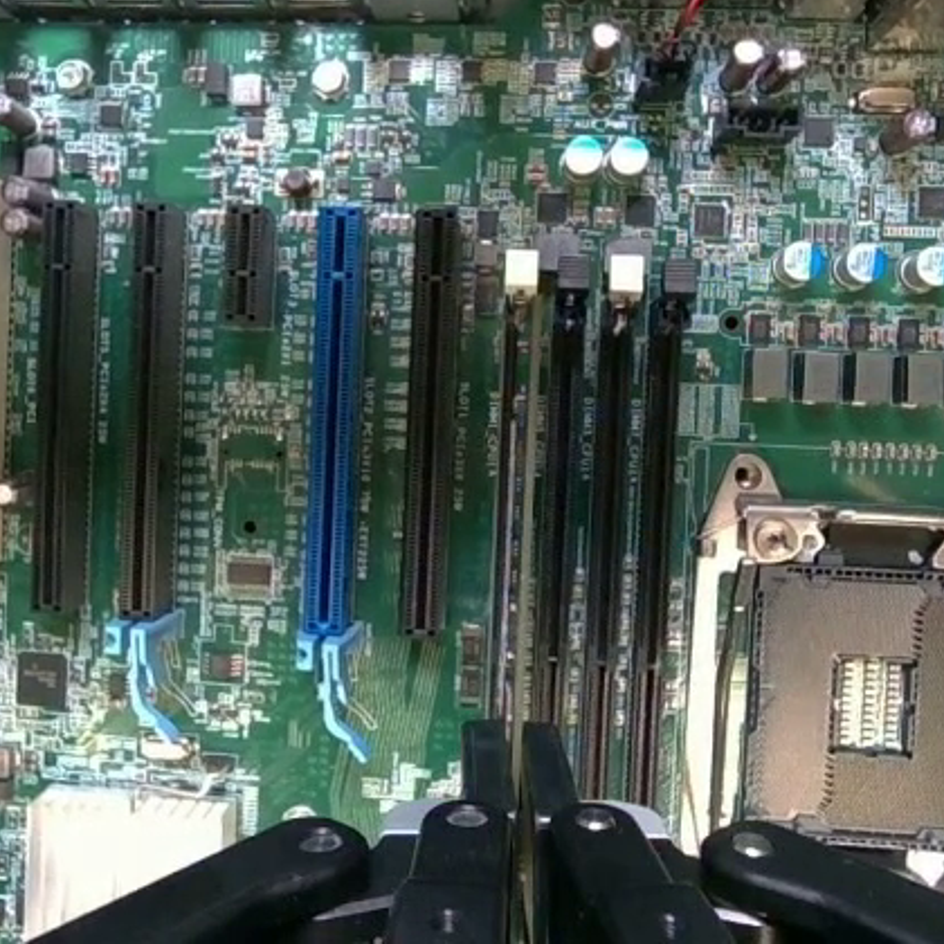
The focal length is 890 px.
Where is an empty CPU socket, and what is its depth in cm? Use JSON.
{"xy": [882, 686], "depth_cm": 18.6}
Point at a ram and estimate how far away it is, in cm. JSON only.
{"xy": [513, 540], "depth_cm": 19.1}
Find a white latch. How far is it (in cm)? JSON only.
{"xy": [518, 273], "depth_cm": 17.4}
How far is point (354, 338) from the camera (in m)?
0.188
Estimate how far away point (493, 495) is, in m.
0.192
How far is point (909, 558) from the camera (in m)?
0.185
